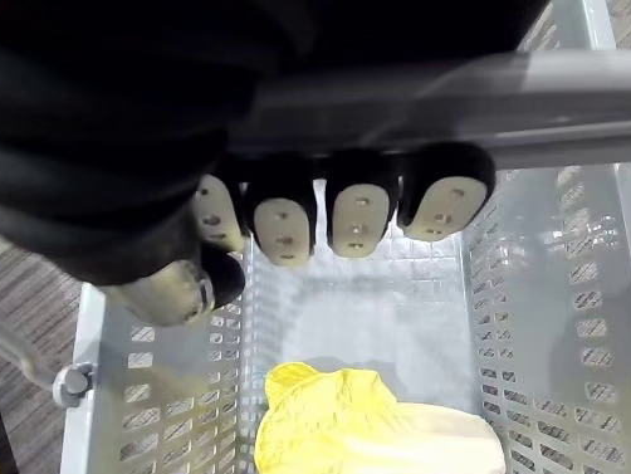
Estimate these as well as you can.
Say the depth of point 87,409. 16.2 centimetres.
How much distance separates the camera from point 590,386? 18.1 centimetres.
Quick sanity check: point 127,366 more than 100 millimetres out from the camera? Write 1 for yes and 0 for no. 1
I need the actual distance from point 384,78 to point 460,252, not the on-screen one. 32.4 centimetres.
